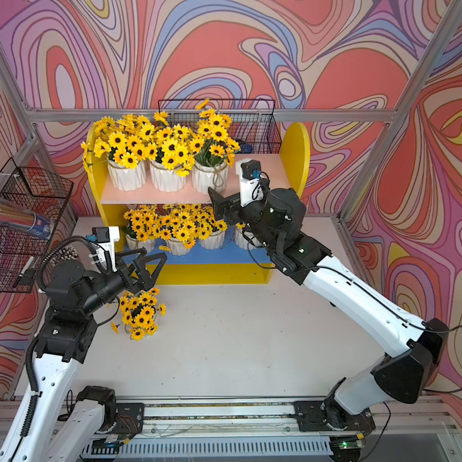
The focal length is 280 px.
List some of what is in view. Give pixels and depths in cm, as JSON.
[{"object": "blue capped pencil tube", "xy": [7, 214], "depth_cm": 67.4}]
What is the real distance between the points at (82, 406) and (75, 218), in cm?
82.0
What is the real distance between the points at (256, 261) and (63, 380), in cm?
38.9
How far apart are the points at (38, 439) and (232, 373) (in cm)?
54.4
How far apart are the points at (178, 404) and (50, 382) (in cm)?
44.6
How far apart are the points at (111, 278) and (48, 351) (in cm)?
16.3
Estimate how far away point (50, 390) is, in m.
0.435
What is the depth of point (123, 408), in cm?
75.8
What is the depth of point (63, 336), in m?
0.480
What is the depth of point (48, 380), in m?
0.442
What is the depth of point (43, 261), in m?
0.428
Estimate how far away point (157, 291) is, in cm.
85.6
